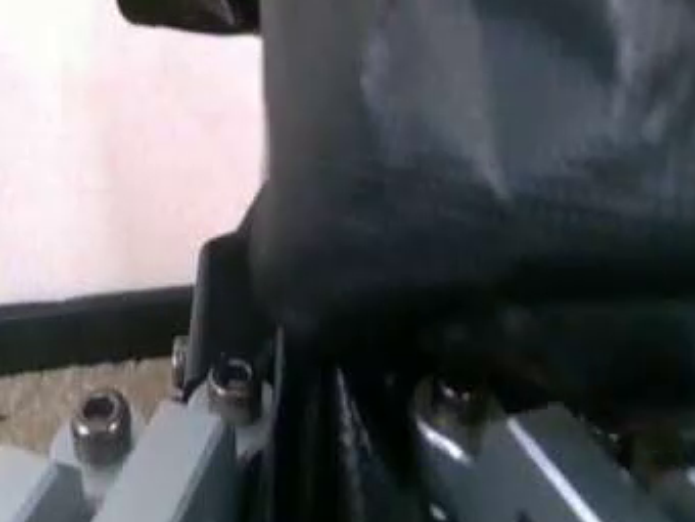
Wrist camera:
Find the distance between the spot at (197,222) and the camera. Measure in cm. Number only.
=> 47.4
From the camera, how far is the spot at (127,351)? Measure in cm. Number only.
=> 49.7
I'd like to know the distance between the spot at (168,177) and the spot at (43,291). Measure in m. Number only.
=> 0.113
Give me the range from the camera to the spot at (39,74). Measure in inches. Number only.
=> 14.7
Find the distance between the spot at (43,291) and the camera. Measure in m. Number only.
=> 0.452
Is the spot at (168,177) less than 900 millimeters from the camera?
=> Yes
